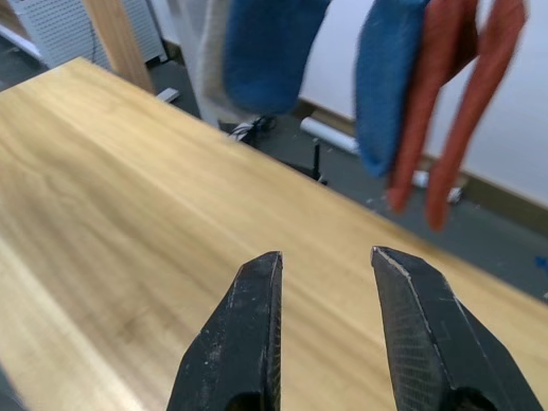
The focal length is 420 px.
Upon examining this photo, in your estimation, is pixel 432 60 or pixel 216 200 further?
pixel 216 200

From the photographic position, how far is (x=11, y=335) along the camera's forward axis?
36.1cm

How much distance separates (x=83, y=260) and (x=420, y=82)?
1.129ft

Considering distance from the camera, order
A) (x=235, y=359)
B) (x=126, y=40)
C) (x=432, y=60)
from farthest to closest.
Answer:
1. (x=126, y=40)
2. (x=432, y=60)
3. (x=235, y=359)

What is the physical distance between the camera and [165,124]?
0.55 meters

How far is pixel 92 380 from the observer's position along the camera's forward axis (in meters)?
0.32

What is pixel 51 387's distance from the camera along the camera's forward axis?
321 mm

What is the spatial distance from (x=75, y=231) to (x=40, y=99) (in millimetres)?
321

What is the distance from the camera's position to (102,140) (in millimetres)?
547

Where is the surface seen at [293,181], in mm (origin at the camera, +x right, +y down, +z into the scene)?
(21, -25, 443)

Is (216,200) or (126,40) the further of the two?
(126,40)

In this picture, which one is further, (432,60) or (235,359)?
(432,60)

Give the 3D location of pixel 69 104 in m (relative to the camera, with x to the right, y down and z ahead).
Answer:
(-0.302, -0.149, 0.629)

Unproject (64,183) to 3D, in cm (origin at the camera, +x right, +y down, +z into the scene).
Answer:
(-24.5, -2.5, 49.6)

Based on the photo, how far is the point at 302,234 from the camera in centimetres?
38.9

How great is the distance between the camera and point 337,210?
0.41 m

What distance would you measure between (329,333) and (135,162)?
316 mm

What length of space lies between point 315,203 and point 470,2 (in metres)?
0.21

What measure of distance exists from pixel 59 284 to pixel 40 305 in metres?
0.02

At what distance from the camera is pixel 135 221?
43.2 cm

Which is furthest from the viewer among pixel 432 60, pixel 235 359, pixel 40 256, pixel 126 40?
pixel 126 40

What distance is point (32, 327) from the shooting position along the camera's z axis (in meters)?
0.36

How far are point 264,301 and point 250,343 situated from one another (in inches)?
0.40
